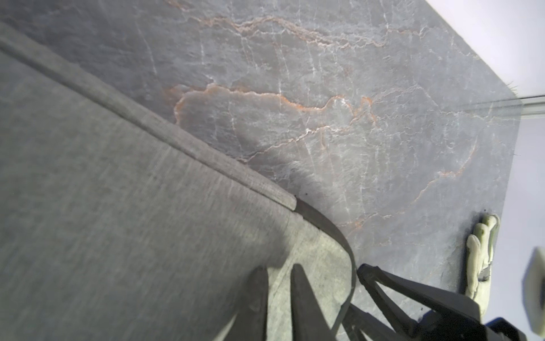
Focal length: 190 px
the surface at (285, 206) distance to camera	98 mm.
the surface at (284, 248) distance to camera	97 mm.
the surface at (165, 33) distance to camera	89 mm.
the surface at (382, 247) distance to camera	193 mm.
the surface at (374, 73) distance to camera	158 mm.
